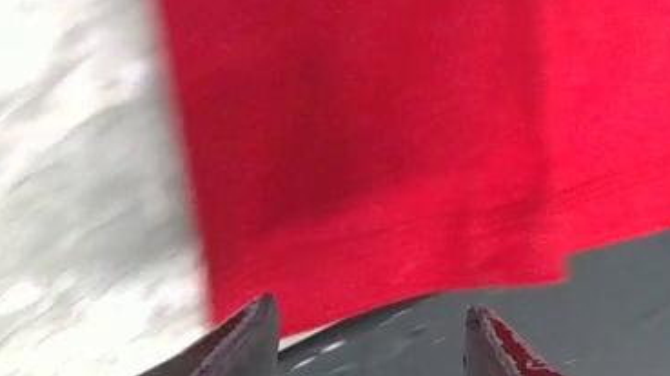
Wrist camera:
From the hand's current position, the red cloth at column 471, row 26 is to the right.
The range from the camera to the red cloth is 218 millimetres.
